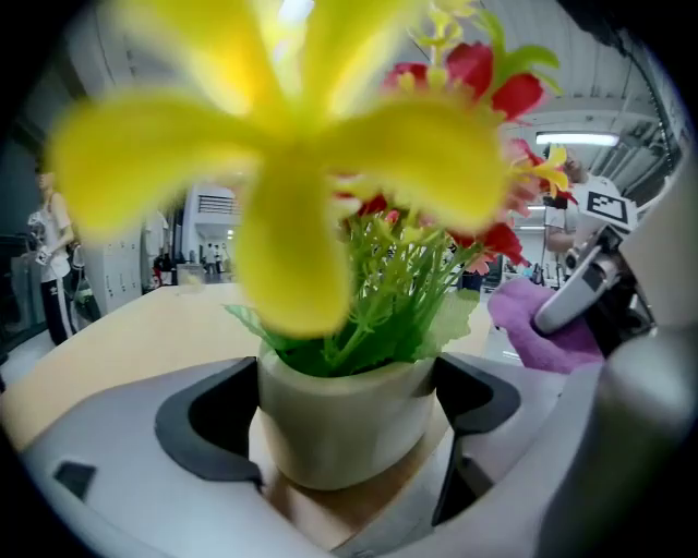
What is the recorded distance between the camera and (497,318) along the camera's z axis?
5.19 inches

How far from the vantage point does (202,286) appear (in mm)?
557
